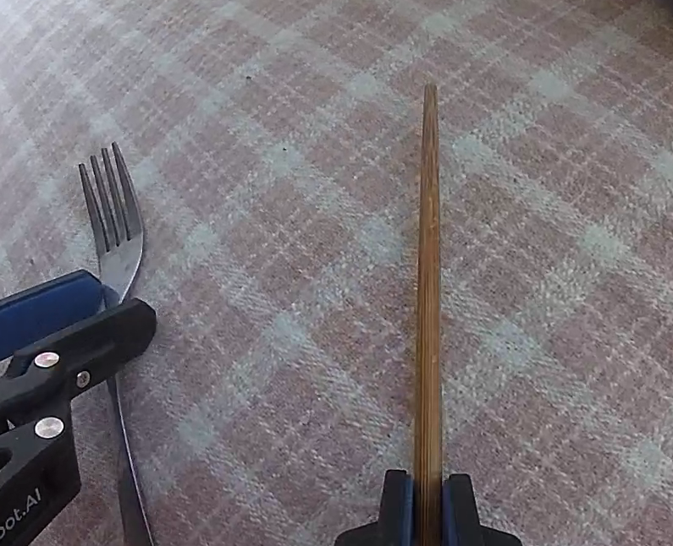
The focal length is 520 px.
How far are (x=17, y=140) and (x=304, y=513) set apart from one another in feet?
0.826

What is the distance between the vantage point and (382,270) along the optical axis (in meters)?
0.148

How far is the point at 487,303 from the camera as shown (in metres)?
0.135

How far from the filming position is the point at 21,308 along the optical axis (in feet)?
0.449

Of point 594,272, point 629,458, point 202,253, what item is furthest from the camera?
point 202,253

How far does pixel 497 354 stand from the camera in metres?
0.129

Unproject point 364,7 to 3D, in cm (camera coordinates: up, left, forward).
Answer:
(11.0, -0.8, 19.5)

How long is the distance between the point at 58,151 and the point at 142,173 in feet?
0.228

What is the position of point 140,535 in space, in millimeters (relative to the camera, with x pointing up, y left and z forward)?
(-79, 65, 141)

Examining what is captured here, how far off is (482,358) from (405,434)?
2.8 cm

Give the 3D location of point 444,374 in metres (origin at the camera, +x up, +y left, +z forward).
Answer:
(-0.026, -0.028, 0.132)

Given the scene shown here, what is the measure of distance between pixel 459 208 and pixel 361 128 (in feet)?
0.151

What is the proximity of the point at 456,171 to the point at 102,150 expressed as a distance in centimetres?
15.2

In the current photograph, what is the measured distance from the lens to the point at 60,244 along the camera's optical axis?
199 mm

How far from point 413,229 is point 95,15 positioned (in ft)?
0.864

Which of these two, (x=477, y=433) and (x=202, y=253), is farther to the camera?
(x=202, y=253)

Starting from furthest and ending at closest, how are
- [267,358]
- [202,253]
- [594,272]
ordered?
[202,253], [267,358], [594,272]

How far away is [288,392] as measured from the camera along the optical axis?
14.3 cm

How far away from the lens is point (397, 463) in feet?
0.416

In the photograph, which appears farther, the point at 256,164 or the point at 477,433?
the point at 256,164

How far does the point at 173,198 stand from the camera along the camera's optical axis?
0.185m

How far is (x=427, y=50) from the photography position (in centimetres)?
17.6

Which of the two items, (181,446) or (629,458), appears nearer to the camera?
(629,458)
